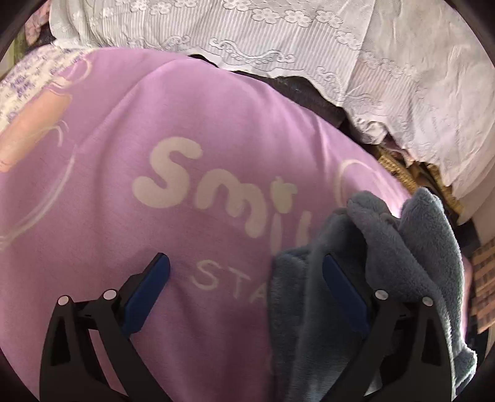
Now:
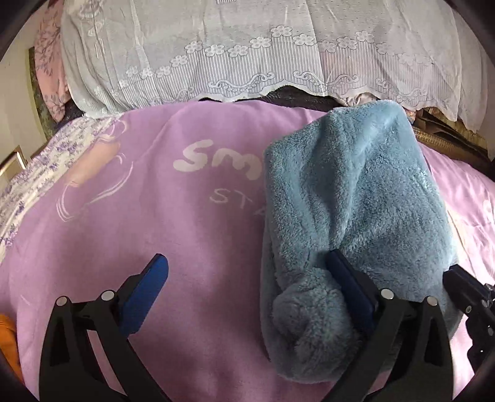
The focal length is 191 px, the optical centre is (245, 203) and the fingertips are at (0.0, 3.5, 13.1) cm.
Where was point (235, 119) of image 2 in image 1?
[235, 106]
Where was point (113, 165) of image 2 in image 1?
[48, 146]
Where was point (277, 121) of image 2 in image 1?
[286, 125]
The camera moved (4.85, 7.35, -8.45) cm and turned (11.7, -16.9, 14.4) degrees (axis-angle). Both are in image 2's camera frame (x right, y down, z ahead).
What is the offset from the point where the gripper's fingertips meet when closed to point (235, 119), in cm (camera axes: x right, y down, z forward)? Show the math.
Match in image 1: (235, 106)
Lens distortion: small
Without the rotation = (235, 106) rotated by (-11.7, 16.9, -14.4) degrees = (272, 148)
Disparity in x = 272 - 235 = 37 px
Pixels from centre = 272 - 245 = 27 px
Depth = (focal length × move right - pixels from centre × move ahead) / disparity = (191 × 4.85 - 27 × (-8.45)) / 37 = (926.35 - (-228.15)) / 37 = 1154.5 / 37 = 31.2 cm
Right of the camera ≈ -1.8 cm
Down from the camera ≈ -14.6 cm
From the fingertips = (right, down, depth) - fingertips = (-1.8, -14.6, 31.2) - (0.0, 3.5, 13.1) = (-1.8, -18.1, 18.1) cm
Between the fingers? no
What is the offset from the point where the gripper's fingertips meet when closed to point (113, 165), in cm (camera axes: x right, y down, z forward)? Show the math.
Match in image 1: (48, 146)
Lens distortion: too large to triangulate
Estimated depth ≈ 24.5 cm
Right of the camera ≈ -21.0 cm
Down from the camera ≈ -6.0 cm
From the fingertips = (right, down, depth) - fingertips = (-21.0, -6.0, 24.5) - (0.0, 3.5, 13.1) = (-21.0, -9.5, 11.4) cm
Between the fingers? no
